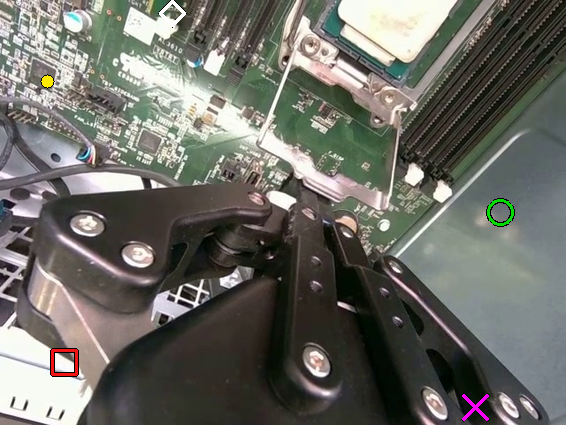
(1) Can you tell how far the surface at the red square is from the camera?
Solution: 173 millimetres
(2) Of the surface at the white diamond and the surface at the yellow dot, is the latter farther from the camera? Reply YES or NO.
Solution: YES
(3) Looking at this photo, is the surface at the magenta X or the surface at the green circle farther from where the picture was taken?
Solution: the surface at the green circle
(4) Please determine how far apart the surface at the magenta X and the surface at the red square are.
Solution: 181 millimetres
